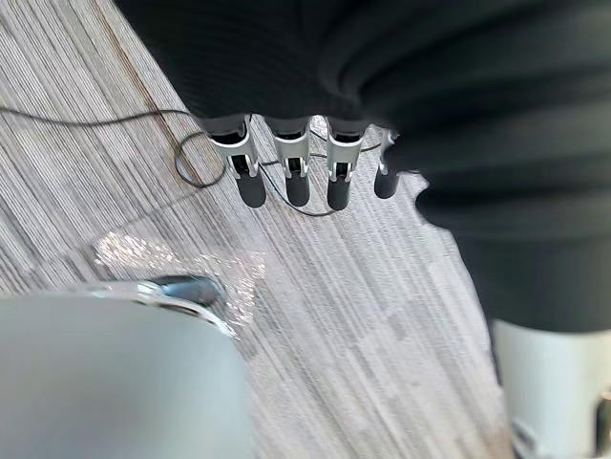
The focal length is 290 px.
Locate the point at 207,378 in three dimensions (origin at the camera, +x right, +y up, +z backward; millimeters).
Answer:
(-62, -82, -171)

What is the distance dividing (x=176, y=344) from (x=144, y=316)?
2.9cm

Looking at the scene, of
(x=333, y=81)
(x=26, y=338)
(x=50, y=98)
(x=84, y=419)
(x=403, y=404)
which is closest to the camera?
(x=333, y=81)

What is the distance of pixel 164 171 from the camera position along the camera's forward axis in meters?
0.512

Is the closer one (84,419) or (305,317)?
(84,419)

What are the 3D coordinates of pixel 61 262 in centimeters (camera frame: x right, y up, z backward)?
(-41.7, -4.0, -47.9)

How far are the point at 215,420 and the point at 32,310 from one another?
0.115 meters

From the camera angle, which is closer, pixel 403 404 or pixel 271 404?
pixel 271 404

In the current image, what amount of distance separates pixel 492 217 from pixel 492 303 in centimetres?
2.1

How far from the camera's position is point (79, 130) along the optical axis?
478 millimetres

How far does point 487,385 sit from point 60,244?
959 mm

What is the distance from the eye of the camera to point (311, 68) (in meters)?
0.065

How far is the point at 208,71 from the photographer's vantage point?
2.80 inches

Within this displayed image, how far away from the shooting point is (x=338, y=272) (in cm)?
60.6

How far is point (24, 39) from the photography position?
452 millimetres

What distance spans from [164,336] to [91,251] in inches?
16.74

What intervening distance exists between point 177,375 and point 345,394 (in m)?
0.546

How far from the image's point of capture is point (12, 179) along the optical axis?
458 mm

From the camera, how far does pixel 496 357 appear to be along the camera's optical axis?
6.6 cm

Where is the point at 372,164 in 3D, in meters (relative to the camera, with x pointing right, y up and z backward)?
(0.127, 0.157, -0.618)

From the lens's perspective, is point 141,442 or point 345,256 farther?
point 345,256

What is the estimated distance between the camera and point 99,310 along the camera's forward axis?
6.75 inches

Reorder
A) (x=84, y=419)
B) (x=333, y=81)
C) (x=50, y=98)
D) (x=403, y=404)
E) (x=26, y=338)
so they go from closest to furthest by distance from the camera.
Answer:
1. (x=333, y=81)
2. (x=84, y=419)
3. (x=26, y=338)
4. (x=50, y=98)
5. (x=403, y=404)
